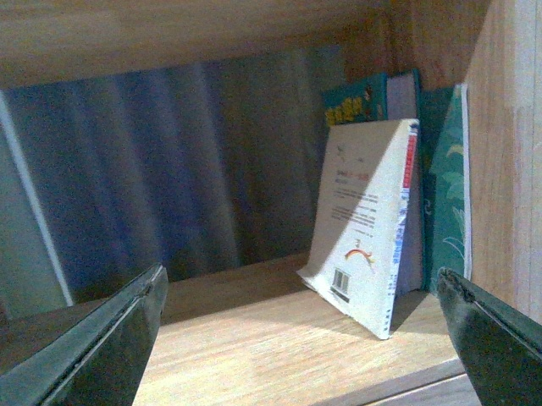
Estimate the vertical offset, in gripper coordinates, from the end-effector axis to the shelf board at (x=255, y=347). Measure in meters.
In the tool frame, the vertical correction needed to align with the shelf board at (x=255, y=347) is 0.227 meters down.
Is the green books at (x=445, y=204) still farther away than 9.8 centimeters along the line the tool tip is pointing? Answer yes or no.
Yes.
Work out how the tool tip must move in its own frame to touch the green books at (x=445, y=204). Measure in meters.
The fingertips will meet the green books at (x=445, y=204) after a gripper-frame move of 0.162 meters right, 0.092 meters down and 0.209 meters forward.
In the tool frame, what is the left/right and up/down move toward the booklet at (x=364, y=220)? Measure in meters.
The sideways and vertical offset from the gripper's axis to the booklet at (x=364, y=220) is 0.087 meters right and 0.113 meters down.
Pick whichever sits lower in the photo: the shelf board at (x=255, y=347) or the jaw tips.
In the photo, the shelf board at (x=255, y=347) appears lower than the jaw tips.
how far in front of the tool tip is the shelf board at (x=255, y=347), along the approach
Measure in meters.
The approach-axis offset between the TCP and the shelf board at (x=255, y=347) is 0.150 meters.
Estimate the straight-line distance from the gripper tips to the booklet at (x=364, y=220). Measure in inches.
The gap from the gripper tips to the booklet at (x=364, y=220) is around 10.1 inches.
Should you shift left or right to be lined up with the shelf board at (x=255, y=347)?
From the hand's current position, the shelf board at (x=255, y=347) is to the left.
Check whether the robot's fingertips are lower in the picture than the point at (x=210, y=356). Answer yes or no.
No.
